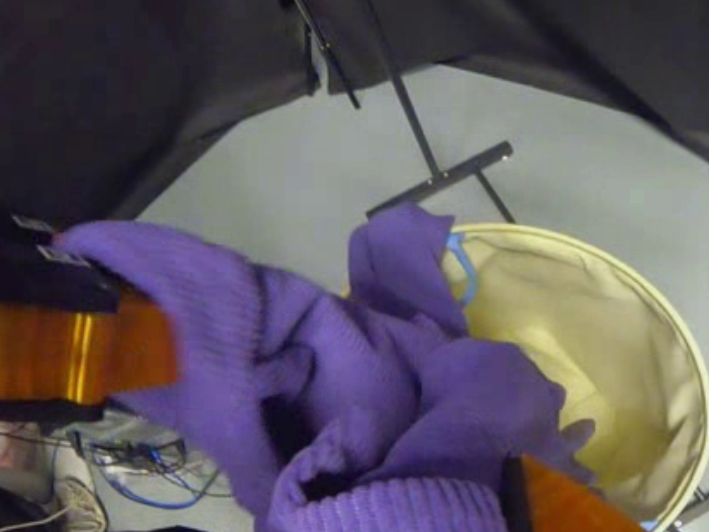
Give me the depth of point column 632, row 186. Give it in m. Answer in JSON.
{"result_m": 0.758}
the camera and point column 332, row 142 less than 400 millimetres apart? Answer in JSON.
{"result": false}
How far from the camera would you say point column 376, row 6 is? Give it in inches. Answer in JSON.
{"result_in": 36.3}
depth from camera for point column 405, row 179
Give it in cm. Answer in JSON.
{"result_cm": 97.7}
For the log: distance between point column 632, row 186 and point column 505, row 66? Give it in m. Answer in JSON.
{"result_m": 0.345}
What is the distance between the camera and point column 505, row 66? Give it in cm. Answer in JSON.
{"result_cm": 89.5}
